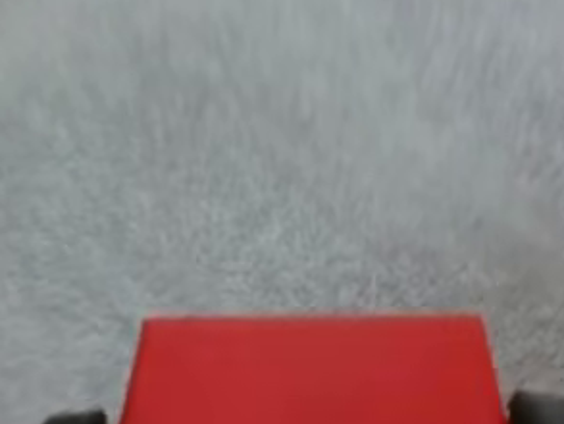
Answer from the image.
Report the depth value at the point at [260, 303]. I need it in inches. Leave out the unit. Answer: 14.1
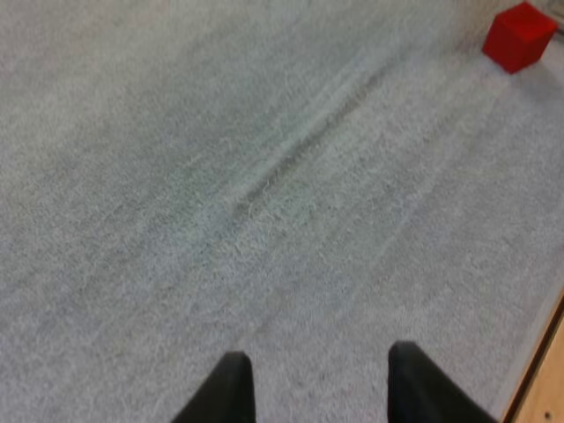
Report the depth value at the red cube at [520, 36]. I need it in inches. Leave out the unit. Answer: 17.1
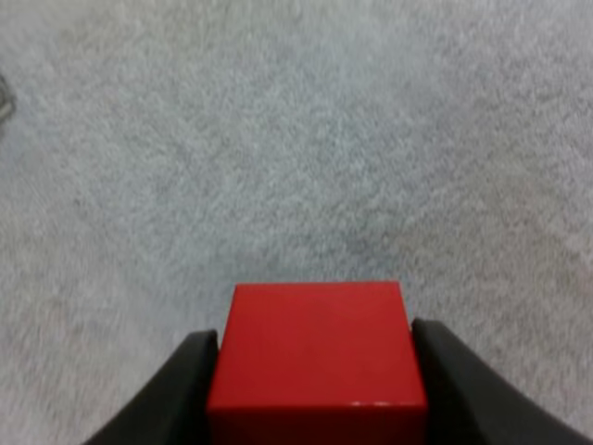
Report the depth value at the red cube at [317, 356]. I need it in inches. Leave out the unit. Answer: 4.3
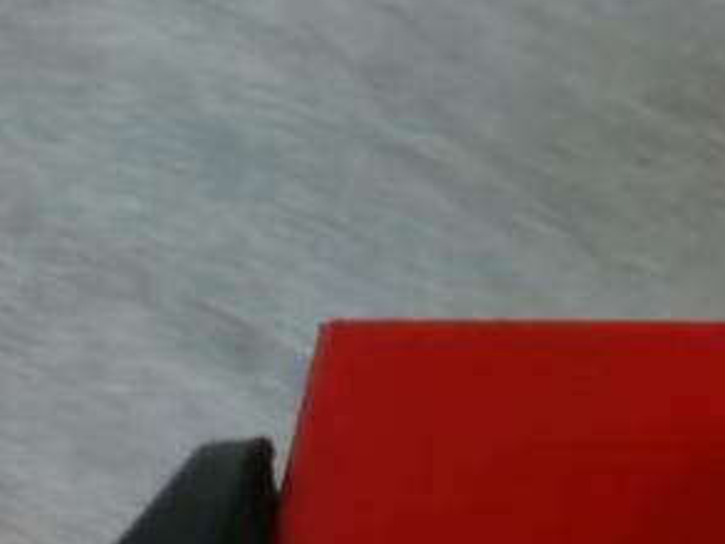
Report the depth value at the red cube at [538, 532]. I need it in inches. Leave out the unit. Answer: 4.4
